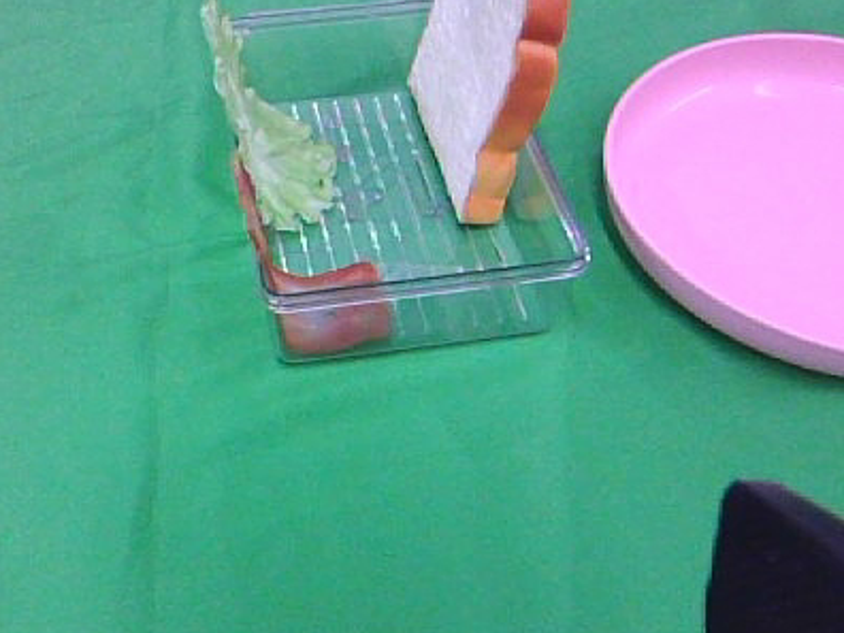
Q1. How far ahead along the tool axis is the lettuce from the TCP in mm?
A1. Approx. 395 millimeters

